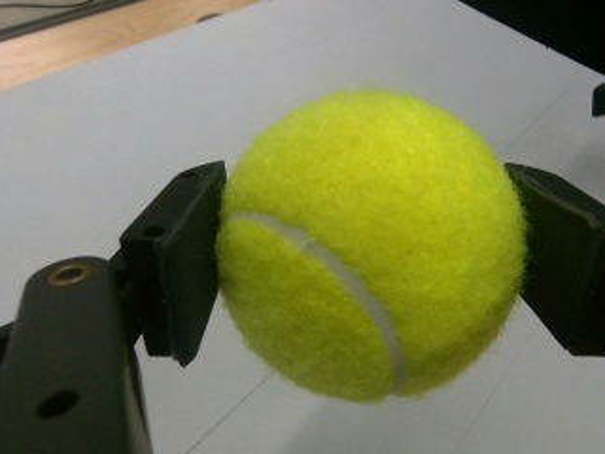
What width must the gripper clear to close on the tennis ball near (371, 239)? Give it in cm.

6.7

